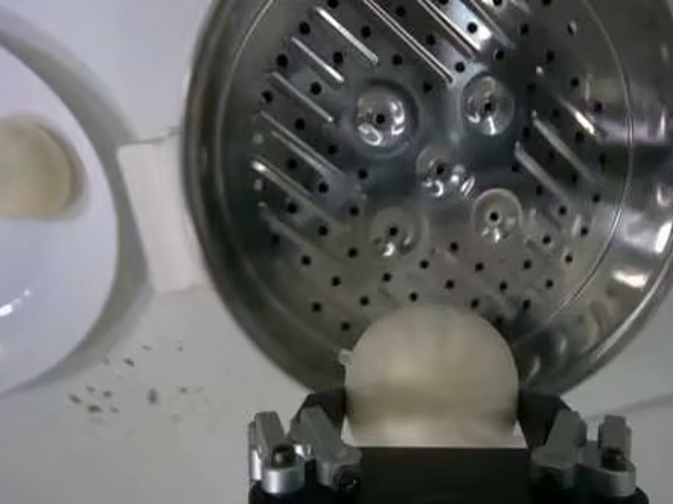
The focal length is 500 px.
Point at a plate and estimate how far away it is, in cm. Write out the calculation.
Pixel: (14, 277)
Opposite edges: (15, 58), (15, 385)
Apparent size = 385 - 58 = 327 px
Physical size ~ 27.7 cm
Distance = focal length * physical size / apparent size = 500 * 27.7 / 327 = 42.4 cm
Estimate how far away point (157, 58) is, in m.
0.414
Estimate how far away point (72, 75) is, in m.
0.406
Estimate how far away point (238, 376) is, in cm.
50.3
